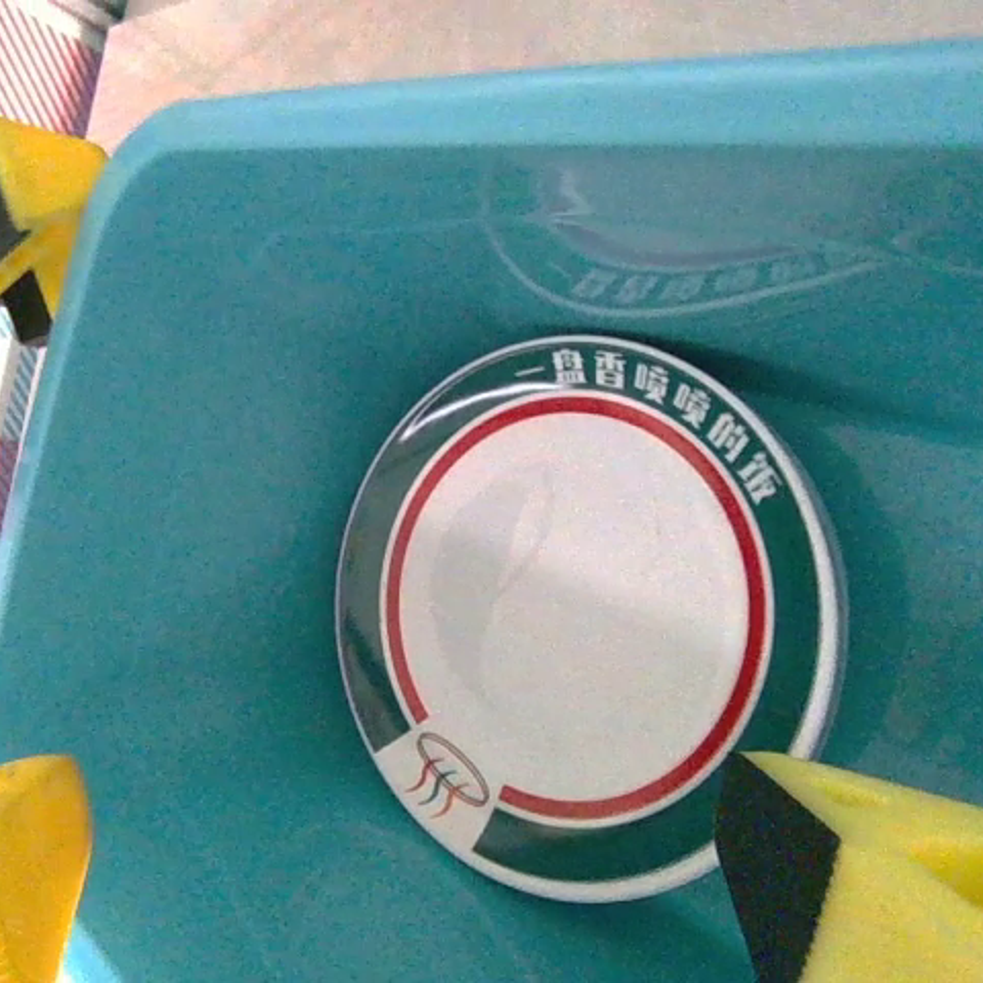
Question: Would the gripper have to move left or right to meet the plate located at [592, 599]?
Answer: right

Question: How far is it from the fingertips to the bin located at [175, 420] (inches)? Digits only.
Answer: 7.2

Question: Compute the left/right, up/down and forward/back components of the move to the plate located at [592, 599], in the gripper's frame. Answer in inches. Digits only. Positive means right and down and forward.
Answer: (2.6, 3.1, 6.3)

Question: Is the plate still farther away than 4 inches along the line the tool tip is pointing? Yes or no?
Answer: yes

